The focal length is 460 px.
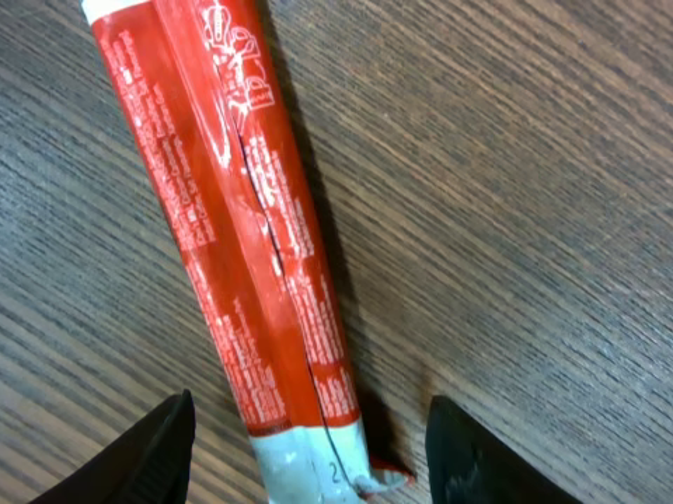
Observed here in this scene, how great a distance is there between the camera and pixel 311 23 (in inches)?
3.25

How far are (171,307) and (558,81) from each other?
88 mm

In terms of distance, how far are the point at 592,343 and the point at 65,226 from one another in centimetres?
11.3

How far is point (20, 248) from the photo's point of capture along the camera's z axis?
98 millimetres

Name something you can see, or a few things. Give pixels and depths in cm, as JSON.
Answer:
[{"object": "red tube", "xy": [244, 240], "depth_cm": 8.3}, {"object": "table", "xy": [567, 210], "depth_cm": 8.8}]

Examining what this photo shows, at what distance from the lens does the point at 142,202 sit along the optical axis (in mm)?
93

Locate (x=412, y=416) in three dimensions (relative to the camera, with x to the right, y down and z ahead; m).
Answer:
(0.017, 0.036, 0.101)

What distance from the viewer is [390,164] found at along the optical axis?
0.288 ft

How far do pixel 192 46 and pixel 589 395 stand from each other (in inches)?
4.03

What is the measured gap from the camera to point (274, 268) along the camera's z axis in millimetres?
84

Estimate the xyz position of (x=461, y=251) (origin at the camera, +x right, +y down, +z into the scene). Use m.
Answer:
(0.024, 0.000, 0.091)

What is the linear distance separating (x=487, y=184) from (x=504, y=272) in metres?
0.018

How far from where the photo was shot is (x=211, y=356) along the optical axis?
0.332 ft

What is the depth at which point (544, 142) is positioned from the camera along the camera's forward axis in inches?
3.34

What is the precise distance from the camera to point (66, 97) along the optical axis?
89 mm
